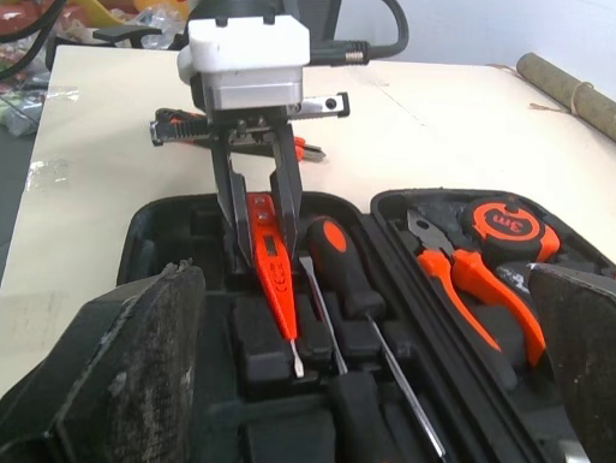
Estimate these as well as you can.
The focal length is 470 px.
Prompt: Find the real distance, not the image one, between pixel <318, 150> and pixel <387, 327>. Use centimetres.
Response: 24.1 centimetres

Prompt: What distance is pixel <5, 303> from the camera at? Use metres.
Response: 0.257 metres

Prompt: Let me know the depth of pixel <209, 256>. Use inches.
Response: 11.0 inches

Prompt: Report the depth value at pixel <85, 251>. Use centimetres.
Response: 29.6 centimetres

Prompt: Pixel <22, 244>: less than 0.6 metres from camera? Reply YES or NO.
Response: YES

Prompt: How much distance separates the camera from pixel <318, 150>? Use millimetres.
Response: 442 millimetres

